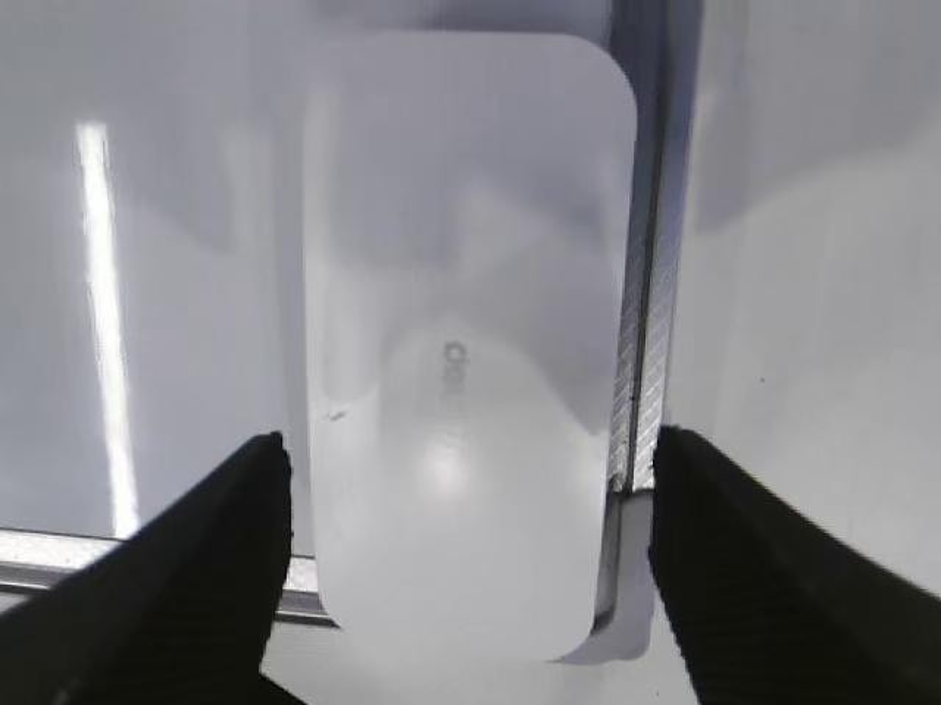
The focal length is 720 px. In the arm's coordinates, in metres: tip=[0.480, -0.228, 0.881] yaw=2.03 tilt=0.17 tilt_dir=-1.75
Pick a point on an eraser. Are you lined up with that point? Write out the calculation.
Eraser: pixel (465, 338)
Going straight down, the gripper lands at: (485, 397)
Error right in the picture: about -0.004 m
Error up in the picture: about 0.012 m
Picture right, in the arm's axes = (cos(yaw), sin(yaw)) = (cos(2.03), sin(2.03)) = (-0.443, 0.896)
Picture up, in the arm's axes = (-sin(yaw), cos(yaw)) = (-0.896, -0.443)
Move = error right * picture right + error up * picture up = -0.004 * (-0.443, 0.896) + 0.012 * (-0.896, -0.443) = (-0.009, -0.009) m
Goal = tip + move = (0.480, -0.228) + (-0.009, -0.009) = (0.471, -0.237) m
Length of the move = sqrt((-0.009)^2 + (-0.009)^2) = 0.013 m
Lined up (within 0.02 m)? 0.013 < 0.02, so yes
